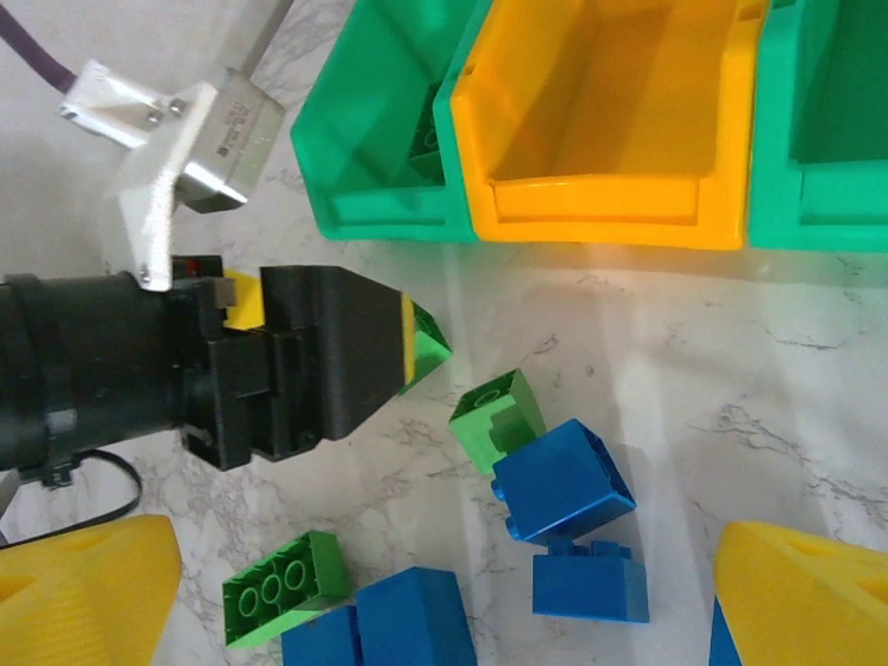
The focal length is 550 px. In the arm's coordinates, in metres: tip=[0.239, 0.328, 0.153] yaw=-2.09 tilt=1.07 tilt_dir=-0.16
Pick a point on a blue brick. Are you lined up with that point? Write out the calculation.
Blue brick: at (562, 489)
Going straight down, the gripper lands at: (636, 598)
Offset right in the picture ≈ -0.019 m
Offset up in the picture ≈ 0.037 m
Picture right, in the arm's axes = (cos(yaw), sin(yaw)) = (cos(-2.09), sin(-2.09)) = (-0.496, -0.868)
Picture up, in the arm's axes = (-sin(yaw), cos(yaw)) = (0.868, -0.496)
Move = offset right × picture right + offset up × picture up = -0.019 × (-0.496, -0.868) + 0.037 × (0.868, -0.496) = (0.042, -0.002) m
Target = tip + move = (0.239, 0.328) + (0.042, -0.002) = (0.281, 0.326) m
Distance to move = √(0.042² + (-0.002)²) = 0.042 m
Lined up (within 0.02 m)? 0.042 ≥ 0.02, so no
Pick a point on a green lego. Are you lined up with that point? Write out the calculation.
Green lego: at (300, 582)
Going straight down, the gripper lands at: (636, 598)
Offset right in the picture ≈ -0.162 m
Offset up in the picture ≈ 0.014 m
Picture right, in the arm's axes = (cos(yaw), sin(yaw)) = (cos(-2.09), sin(-2.09)) = (-0.496, -0.868)
Picture up, in the arm's axes = (-sin(yaw), cos(yaw)) = (0.868, -0.496)
Move = offset right × picture right + offset up × picture up = -0.162 × (-0.496, -0.868) + 0.014 × (0.868, -0.496) = (0.093, 0.134) m
Target = tip + move = (0.239, 0.328) + (0.093, 0.134) = (0.332, 0.462) m
Distance to move = √(0.093² + 0.134²) = 0.163 m
Lined up (within 0.02 m)? 0.163 ≥ 0.02, so no
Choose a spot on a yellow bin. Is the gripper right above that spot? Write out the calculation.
Yellow bin: at (602, 111)
Going straight down, the gripper lands at: (636, 598)
Offset right in the picture ≈ 0.019 m, after correcting for the viewing angle (in raw pixels, the point is left of the landing spot)
Offset up in the picture ≈ 0.239 m
Picture right, in the arm's axes = (cos(yaw), sin(yaw)) = (cos(-2.09), sin(-2.09)) = (-0.496, -0.868)
Picture up, in the arm's axes = (-sin(yaw), cos(yaw)) = (0.868, -0.496)
Move = offset right × picture right + offset up × picture up = 0.019 × (-0.496, -0.868) + 0.239 × (0.868, -0.496) = (0.198, -0.135) m
Target = tip + move = (0.239, 0.328) + (0.198, -0.135) = (0.437, 0.193) m
Distance to move = √(0.198² + (-0.135)²) = 0.240 m
Lined up (within 0.02 m)? 0.240 ≥ 0.02, so no
